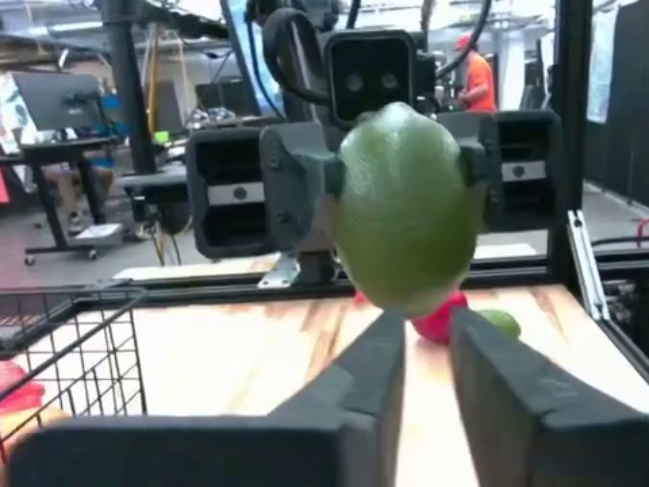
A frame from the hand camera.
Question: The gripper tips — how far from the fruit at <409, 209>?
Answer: approximately 0.041 m

